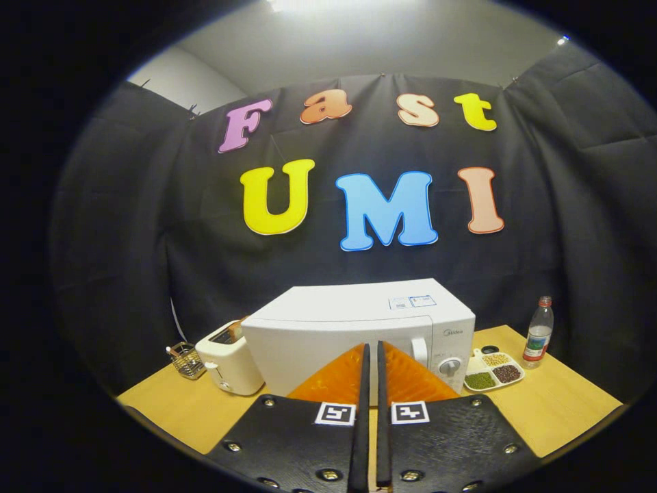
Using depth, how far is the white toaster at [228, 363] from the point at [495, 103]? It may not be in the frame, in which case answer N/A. Roughly 140.4 cm.
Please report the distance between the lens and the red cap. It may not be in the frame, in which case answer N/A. Roughly 27.9 cm.
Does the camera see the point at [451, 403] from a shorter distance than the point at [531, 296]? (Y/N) Y.
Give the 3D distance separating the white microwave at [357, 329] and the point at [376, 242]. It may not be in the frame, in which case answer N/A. Roughly 49.2 cm.
